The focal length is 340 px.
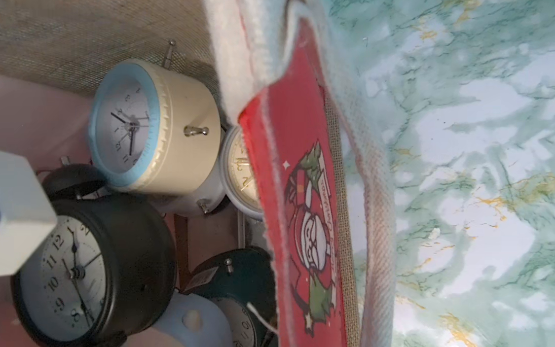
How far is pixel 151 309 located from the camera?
20.6 cm

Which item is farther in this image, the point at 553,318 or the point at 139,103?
the point at 553,318

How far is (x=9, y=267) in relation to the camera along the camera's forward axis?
4.36 inches

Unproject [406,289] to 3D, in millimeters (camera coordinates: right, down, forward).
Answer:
(111, 94, 292)

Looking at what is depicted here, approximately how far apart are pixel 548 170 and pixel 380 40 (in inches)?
6.57

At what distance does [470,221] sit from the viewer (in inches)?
11.16

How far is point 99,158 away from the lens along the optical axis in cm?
20.9

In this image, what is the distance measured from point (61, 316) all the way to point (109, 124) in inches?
4.29

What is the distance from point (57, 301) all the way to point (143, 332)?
6.1 cm

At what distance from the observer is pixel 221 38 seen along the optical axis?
82mm

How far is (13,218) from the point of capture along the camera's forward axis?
0.10 metres

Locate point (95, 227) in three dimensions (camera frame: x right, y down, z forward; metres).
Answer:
(-0.099, 0.028, 0.181)

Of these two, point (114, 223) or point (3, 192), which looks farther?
point (114, 223)

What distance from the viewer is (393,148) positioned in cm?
30.3

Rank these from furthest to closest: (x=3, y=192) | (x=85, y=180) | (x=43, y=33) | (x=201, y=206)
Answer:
(x=201, y=206)
(x=85, y=180)
(x=43, y=33)
(x=3, y=192)

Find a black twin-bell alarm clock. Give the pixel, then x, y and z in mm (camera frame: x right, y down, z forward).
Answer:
(97,274), at (-98, 52, 180)

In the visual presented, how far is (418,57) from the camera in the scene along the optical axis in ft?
1.00

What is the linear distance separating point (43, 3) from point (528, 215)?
0.34 m
